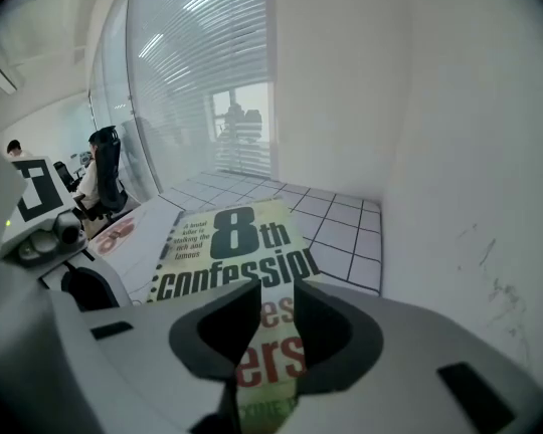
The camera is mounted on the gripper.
**Question:** Depth reading at the point at (191, 80)? Give it in cm. Spell it out.
**Answer:** thirty-eight centimetres

**Question:** In terms of distance to the camera, which is greater: the point at (347, 250) or the point at (259, 92)?
**Answer:** the point at (259, 92)

**Question:** Which is at a greater distance from the camera, the point at (333, 90) or the point at (241, 158)?
**Answer:** the point at (241, 158)

